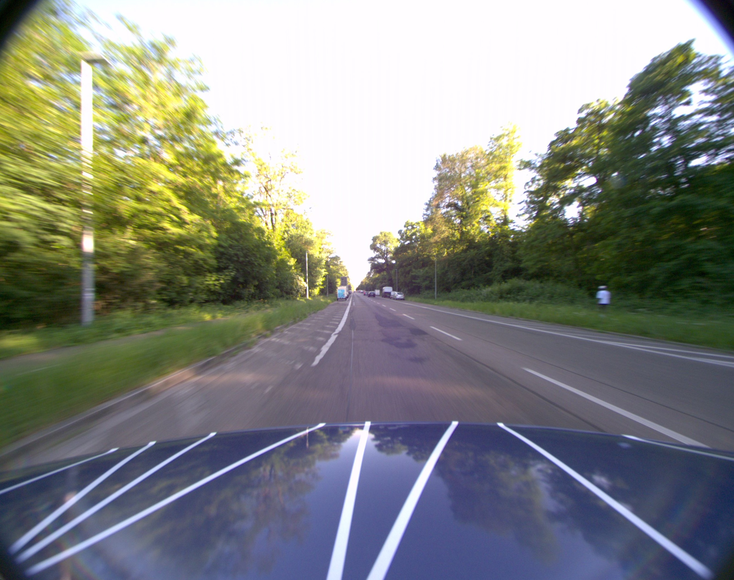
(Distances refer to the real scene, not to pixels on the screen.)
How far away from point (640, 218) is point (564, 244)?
10171 millimetres

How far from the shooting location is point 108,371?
400 cm

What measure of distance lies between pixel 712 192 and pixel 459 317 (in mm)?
13687

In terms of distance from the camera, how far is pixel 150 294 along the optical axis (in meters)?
11.6

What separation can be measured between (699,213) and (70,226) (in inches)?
957

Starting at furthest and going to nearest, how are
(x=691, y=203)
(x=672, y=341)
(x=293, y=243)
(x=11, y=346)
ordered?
(x=293, y=243) > (x=691, y=203) > (x=672, y=341) > (x=11, y=346)

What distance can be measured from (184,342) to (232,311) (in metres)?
12.0

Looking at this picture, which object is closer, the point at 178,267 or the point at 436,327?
the point at 436,327

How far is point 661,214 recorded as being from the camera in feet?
42.9

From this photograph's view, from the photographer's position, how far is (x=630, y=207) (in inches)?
590

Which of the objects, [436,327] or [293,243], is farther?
[293,243]

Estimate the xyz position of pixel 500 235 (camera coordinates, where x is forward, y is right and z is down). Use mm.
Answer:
(33162, 17007, -7326)

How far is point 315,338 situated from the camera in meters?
9.52

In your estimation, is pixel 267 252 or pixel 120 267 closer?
pixel 120 267

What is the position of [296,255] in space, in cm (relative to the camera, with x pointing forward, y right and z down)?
(4862, -1365, -705)

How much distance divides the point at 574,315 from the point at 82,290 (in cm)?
1831

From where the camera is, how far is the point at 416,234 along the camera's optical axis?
60631 millimetres

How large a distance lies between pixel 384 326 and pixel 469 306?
13.2 meters

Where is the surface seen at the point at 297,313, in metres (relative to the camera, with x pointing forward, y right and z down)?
(15.60, -4.32, 1.23)

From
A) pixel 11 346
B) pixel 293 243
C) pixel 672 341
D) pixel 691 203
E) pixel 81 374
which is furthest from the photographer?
pixel 293 243

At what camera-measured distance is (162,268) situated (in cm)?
1165

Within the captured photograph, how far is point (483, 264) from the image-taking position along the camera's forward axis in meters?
40.7

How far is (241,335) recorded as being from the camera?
8.21 m
